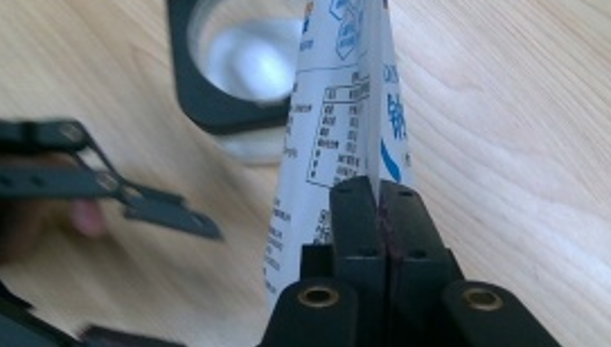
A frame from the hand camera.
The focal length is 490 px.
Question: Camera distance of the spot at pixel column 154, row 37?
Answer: roughly 29 centimeters

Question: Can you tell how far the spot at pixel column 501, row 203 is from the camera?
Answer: roughly 26 centimeters

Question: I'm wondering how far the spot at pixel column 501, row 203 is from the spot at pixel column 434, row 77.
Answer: roughly 8 centimeters

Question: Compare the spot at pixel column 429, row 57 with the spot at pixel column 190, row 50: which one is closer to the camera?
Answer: the spot at pixel column 190, row 50

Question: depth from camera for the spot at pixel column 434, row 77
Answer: roughly 28 centimeters

